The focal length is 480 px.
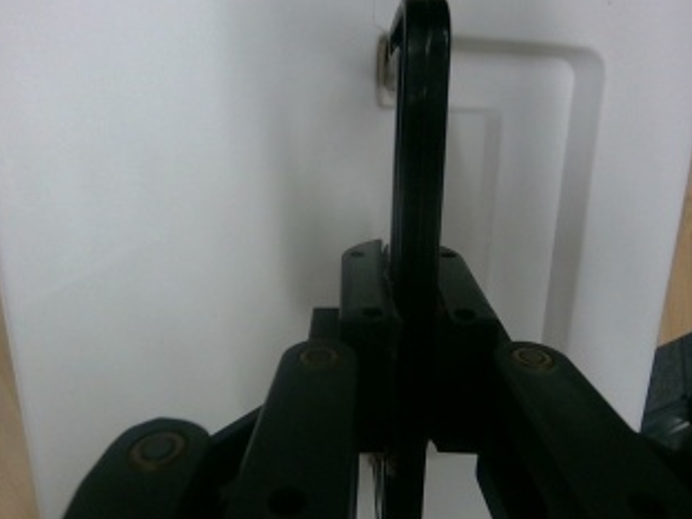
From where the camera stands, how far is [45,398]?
0.625ft

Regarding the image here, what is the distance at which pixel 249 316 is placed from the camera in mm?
186

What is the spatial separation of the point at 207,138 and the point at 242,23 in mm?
41

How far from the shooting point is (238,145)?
0.563 feet

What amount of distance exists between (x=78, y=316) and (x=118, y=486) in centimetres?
15.1

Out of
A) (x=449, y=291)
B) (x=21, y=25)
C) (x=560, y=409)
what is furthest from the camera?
(x=21, y=25)

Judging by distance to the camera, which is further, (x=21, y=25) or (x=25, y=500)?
(x=25, y=500)

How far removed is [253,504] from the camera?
0.049m

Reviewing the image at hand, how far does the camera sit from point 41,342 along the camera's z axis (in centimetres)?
18.5

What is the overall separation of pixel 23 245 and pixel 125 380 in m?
0.063

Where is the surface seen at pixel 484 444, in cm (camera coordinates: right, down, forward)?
(2.3, 3.0, 7.9)

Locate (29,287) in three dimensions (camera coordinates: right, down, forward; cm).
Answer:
(-11.8, 1.0, 18.0)

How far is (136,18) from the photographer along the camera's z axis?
161 mm

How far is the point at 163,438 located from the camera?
6.1 centimetres

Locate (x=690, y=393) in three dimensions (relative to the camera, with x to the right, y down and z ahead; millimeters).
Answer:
(911, 354, 1253)

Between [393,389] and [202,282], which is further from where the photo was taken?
[202,282]

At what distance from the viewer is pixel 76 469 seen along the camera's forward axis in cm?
19.8

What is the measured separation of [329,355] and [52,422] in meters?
0.173

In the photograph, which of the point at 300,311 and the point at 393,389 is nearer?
the point at 393,389

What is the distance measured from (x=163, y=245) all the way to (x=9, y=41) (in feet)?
0.272

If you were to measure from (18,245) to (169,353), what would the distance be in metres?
0.067

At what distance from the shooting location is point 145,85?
6.53 inches

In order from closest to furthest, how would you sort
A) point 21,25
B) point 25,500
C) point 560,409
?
point 560,409, point 21,25, point 25,500
